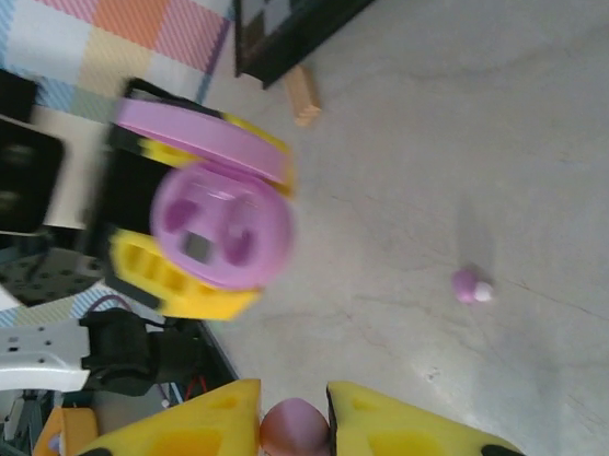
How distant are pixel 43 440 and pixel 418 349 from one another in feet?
2.850

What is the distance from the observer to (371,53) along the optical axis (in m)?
0.402

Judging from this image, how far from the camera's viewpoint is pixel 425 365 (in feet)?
1.023

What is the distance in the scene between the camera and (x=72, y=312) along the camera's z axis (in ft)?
2.452

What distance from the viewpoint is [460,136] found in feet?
1.055

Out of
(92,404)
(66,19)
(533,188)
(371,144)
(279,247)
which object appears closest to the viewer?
(279,247)

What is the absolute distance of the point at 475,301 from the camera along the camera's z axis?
29.3 cm

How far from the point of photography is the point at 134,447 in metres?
0.062

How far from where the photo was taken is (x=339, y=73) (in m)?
0.432

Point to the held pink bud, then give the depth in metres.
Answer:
(296,442), 0.084 metres

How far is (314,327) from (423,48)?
0.850 feet

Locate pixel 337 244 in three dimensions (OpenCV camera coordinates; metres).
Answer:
(0.030, 0.015, 0.396)

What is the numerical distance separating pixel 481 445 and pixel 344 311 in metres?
0.317

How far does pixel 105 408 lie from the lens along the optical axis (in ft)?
2.482

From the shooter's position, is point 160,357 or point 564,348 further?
point 160,357

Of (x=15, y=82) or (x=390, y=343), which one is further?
(x=390, y=343)

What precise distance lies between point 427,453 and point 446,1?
0.367m

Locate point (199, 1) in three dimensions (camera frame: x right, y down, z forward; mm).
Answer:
(-156, -338, 642)
